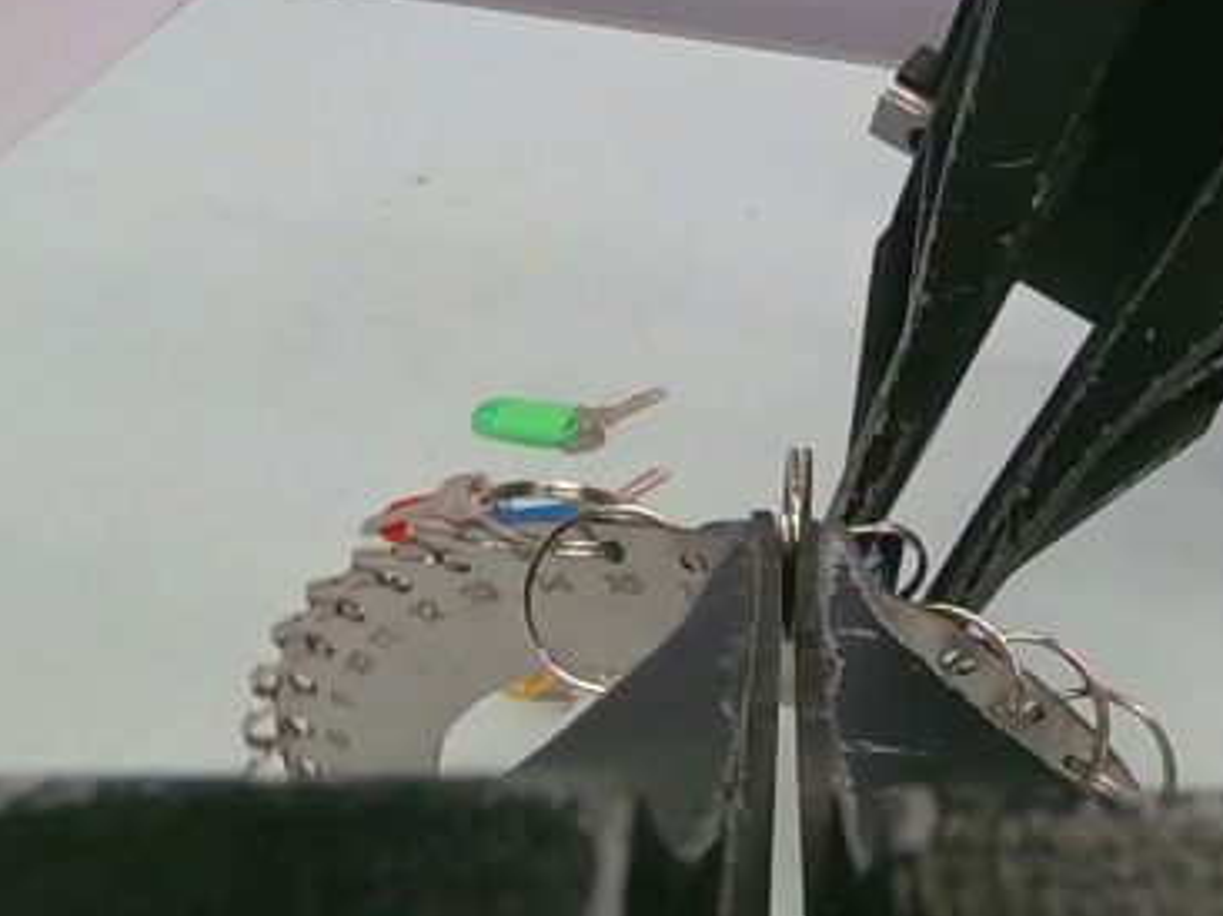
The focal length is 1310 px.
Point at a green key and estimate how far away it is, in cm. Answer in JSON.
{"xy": [529, 422], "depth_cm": 56.5}
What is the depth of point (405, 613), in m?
0.178
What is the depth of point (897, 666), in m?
0.100
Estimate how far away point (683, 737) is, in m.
0.086
